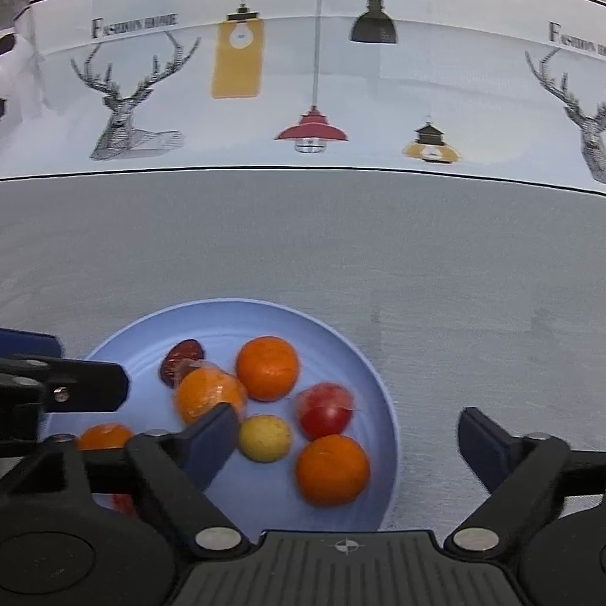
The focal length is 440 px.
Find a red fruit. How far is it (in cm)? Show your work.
Pixel: (327, 404)
Opposite edges: (297, 415), (353, 402)
Apparent span = √((353 - 297)² + (415 - 402)²) = 57 px
Actual span ≈ 3.2 cm
Distance = focal length · actual span / apparent span = 440 · 3.2 / 57 = 24.7 cm
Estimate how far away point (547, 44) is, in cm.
46.6
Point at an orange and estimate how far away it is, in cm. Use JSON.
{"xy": [334, 470], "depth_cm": 20.4}
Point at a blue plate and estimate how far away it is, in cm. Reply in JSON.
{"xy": [259, 496], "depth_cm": 21.7}
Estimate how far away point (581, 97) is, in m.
0.488
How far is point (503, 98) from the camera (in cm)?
49.1
